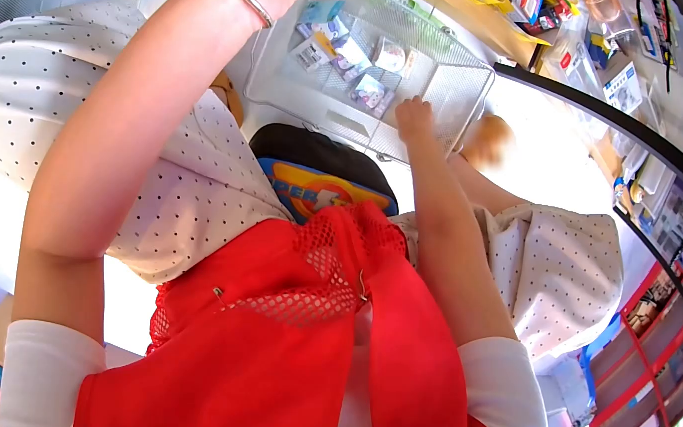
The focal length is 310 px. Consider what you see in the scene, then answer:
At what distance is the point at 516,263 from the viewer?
0.33m

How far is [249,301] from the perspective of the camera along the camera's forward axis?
0.746 feet

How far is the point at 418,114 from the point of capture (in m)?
0.52

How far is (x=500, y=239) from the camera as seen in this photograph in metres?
0.33

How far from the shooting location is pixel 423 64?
57.4cm

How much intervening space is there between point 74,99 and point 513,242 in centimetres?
45.9

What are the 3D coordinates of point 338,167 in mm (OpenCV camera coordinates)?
(-4, -66, 446)

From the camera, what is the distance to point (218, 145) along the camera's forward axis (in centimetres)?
32.1

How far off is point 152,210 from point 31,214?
11.8 cm

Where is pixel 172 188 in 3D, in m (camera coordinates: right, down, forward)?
(-0.155, -0.025, 0.253)

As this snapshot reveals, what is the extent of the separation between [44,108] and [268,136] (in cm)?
35.6

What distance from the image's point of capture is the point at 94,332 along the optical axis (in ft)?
0.52

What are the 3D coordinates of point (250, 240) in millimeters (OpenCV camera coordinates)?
(-94, 28, 309)

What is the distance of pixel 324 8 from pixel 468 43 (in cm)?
33.5

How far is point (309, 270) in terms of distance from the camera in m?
0.28

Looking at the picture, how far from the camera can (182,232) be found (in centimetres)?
26.9
